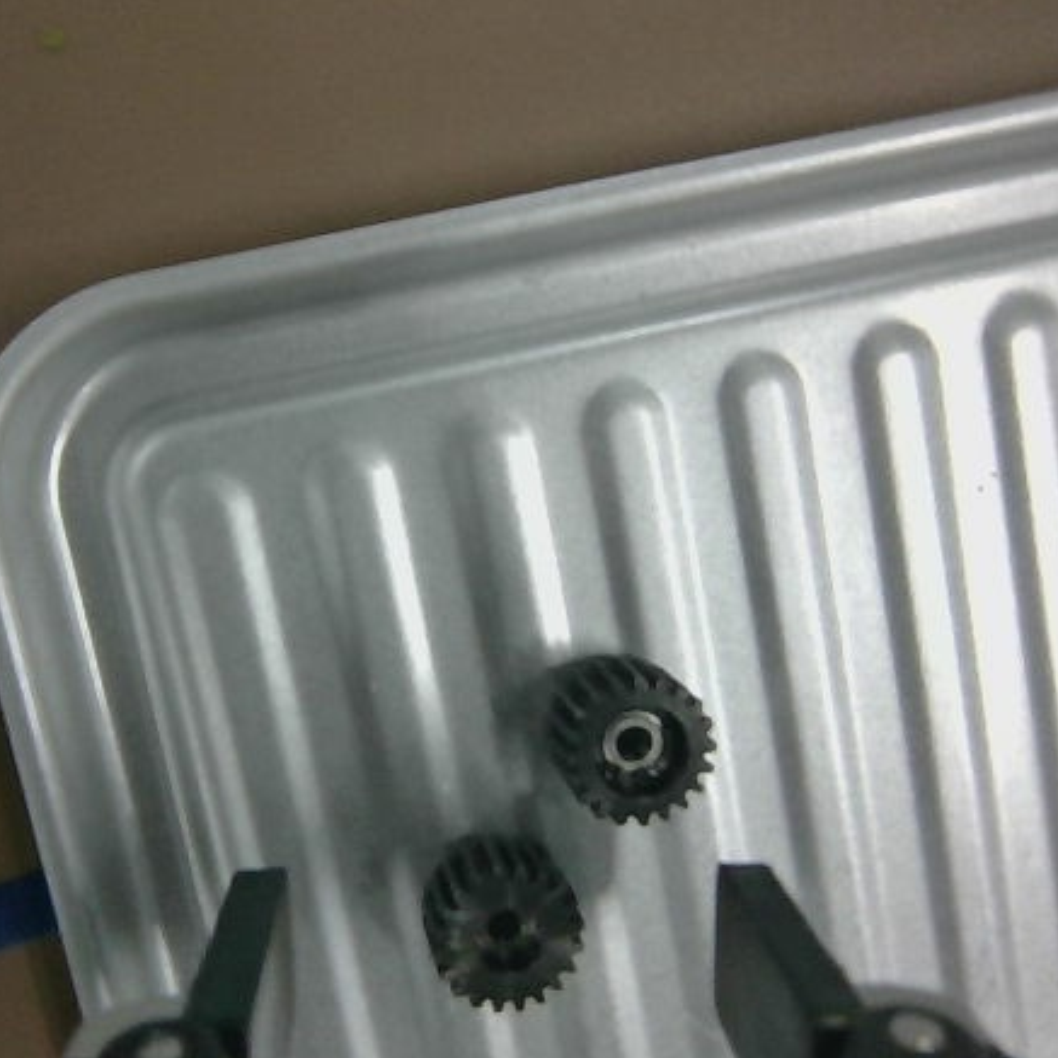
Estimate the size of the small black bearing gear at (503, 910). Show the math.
Actual size ≈ 2.2 cm
Opposite edges: (503, 838), (503, 1003)
Size in pixels = 1003 − 838 = 165 px
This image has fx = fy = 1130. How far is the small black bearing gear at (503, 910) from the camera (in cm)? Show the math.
Depth = focal length × actual size / size in pixels = 1130 × 2.2 / 165 = 15.1 cm
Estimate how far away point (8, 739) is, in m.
0.160
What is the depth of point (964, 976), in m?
0.175
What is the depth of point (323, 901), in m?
0.164
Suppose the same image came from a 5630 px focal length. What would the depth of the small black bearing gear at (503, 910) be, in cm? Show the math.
Depth = focal length × actual size / size in pixels = 5630 × 2.2 / 165 = 75.1 cm
